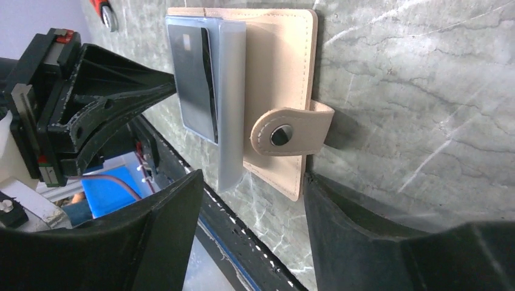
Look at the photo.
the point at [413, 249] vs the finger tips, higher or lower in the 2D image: Lower
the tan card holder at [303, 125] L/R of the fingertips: Right
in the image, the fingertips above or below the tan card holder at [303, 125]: Below
